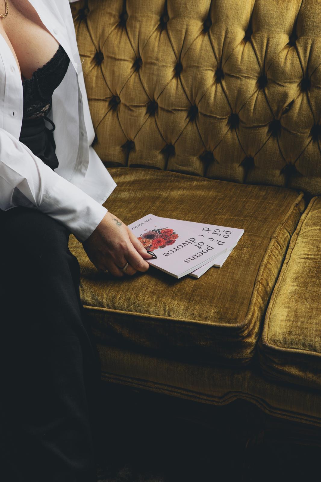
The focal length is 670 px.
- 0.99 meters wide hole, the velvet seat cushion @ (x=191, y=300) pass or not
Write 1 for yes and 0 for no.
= 1
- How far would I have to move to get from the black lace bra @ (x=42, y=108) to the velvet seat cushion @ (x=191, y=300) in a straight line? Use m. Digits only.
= 0.6
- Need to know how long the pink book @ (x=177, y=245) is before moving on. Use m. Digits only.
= 0.2
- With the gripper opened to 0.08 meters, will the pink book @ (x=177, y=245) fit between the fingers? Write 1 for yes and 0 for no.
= 0
